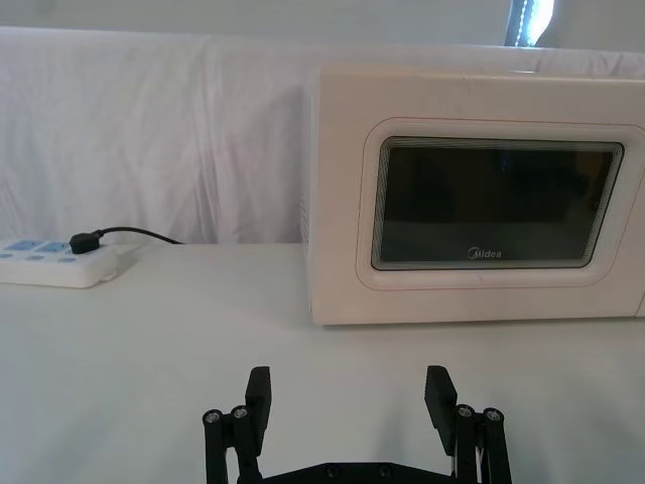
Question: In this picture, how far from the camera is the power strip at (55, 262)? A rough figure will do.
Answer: 47 cm

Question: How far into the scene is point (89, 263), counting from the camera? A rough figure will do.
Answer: 47 cm

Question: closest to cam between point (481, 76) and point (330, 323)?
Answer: Point (481, 76)

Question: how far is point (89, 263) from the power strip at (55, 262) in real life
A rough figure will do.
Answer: 4 cm

